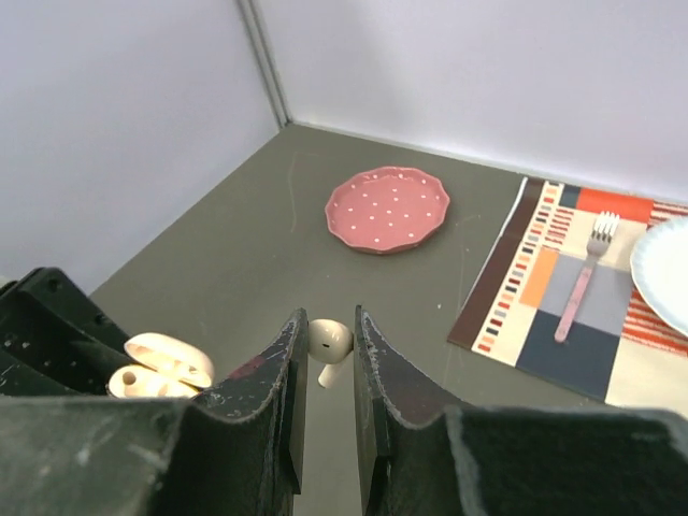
point (141, 143) depth (from camera) ... 0.735 m
point (660, 108) depth (from camera) ... 0.543 m
point (381, 158) depth (from camera) ... 0.796 m
